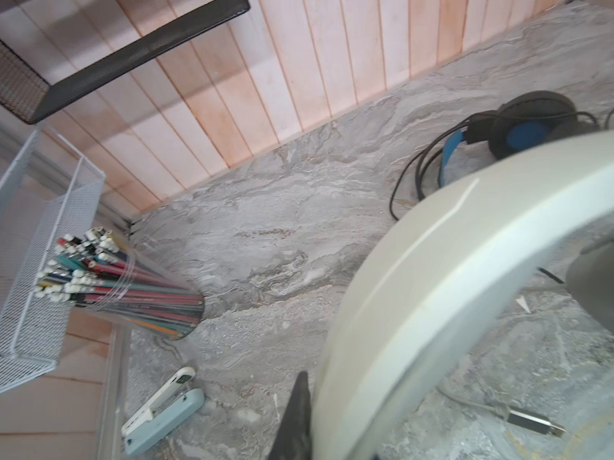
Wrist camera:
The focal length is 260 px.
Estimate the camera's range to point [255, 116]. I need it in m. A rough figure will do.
Looks like 0.59 m.

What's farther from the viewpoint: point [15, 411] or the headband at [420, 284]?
My answer is point [15, 411].

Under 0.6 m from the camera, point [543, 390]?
yes

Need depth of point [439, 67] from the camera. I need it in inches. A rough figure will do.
The camera is 23 in from point [439, 67].

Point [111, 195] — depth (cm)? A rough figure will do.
The camera is 62 cm from point [111, 195].

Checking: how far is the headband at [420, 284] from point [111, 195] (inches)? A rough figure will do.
29 in

